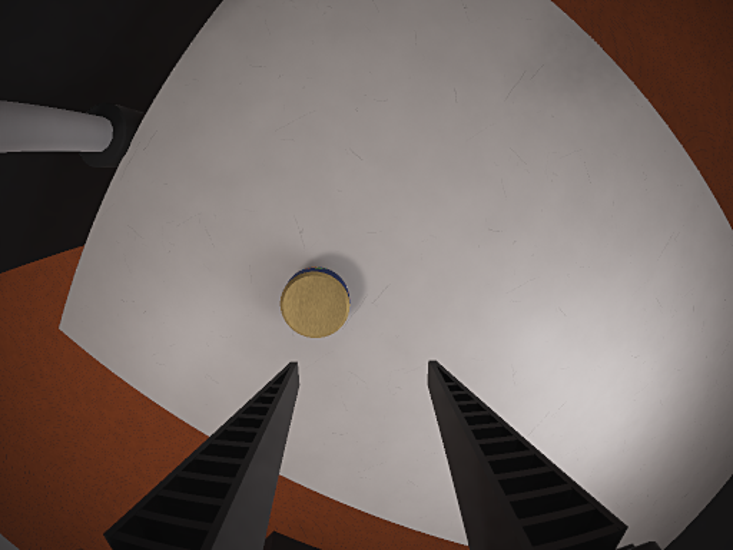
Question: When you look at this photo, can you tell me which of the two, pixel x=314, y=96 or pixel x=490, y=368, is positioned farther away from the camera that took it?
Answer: pixel x=490, y=368

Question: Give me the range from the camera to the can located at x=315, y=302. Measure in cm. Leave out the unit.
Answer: 45.1

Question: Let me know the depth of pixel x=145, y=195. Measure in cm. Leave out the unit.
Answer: 44.0

